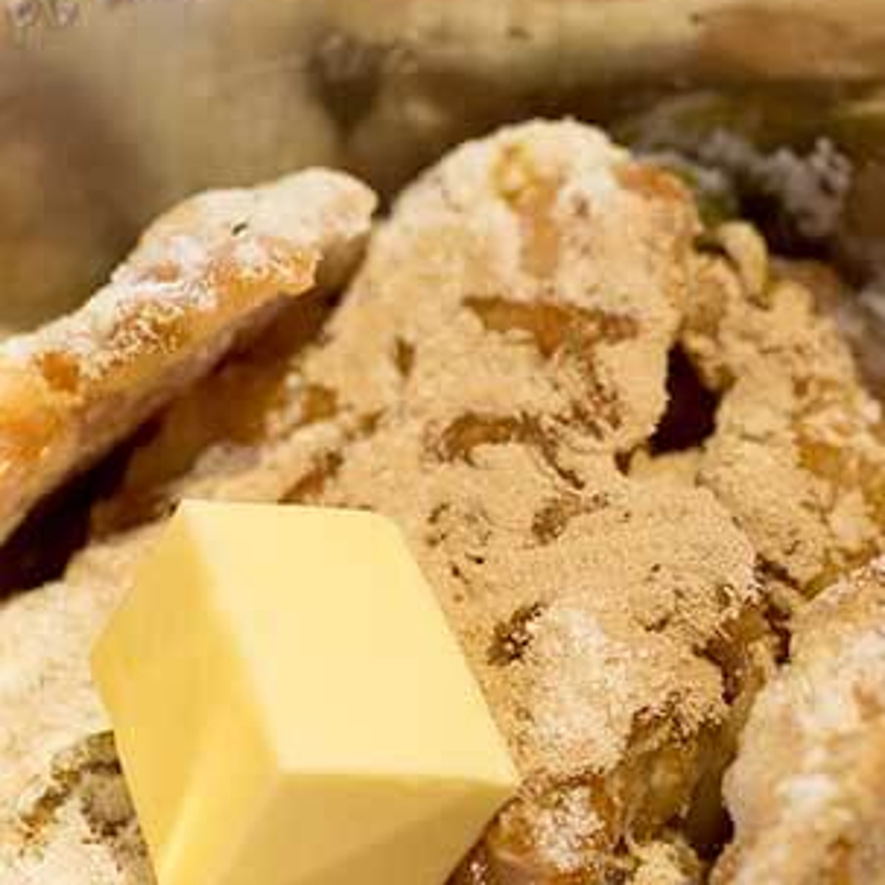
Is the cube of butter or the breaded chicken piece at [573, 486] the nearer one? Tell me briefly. That's the cube of butter.
